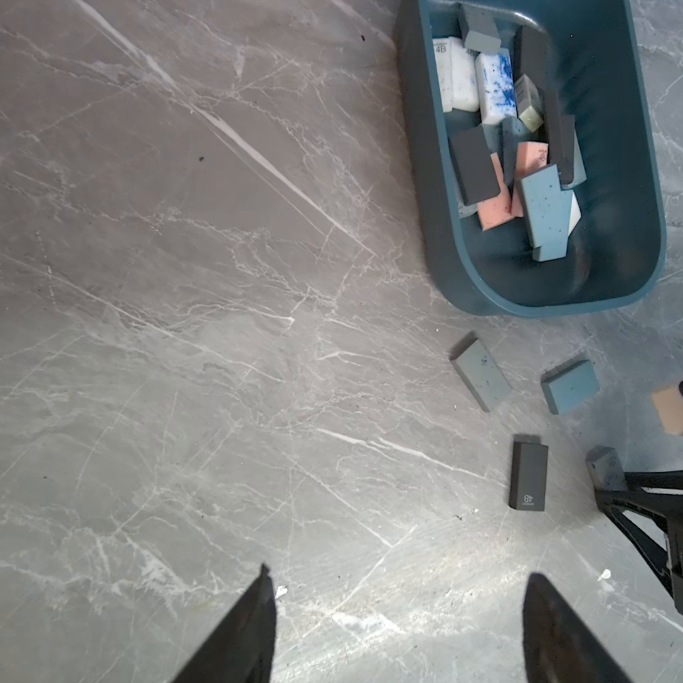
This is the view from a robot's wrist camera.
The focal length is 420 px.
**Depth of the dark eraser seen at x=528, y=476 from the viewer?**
The dark eraser seen at x=528, y=476 sits about 30.3 cm away.

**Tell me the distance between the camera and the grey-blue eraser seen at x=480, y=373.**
The camera is 29.5 cm from the grey-blue eraser seen at x=480, y=373.

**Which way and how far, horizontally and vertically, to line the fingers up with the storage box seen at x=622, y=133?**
The move is 15.8 cm right and 8.7 cm up.

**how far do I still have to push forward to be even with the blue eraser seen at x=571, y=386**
About 21.6 cm.

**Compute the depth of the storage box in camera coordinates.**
30.3 cm or so.

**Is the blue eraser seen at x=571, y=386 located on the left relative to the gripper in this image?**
Nope.

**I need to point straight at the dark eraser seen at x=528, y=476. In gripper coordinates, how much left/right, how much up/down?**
The sideways and vertical offset from the gripper's axis to the dark eraser seen at x=528, y=476 is 9.0 cm right and 11.9 cm down.

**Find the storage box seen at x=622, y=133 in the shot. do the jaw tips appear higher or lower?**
In the shot, the jaw tips appear lower than the storage box seen at x=622, y=133.

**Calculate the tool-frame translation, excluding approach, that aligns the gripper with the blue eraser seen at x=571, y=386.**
To line the gripper up with the blue eraser seen at x=571, y=386 in its own frame, it should move 12.8 cm right and 7.4 cm down.

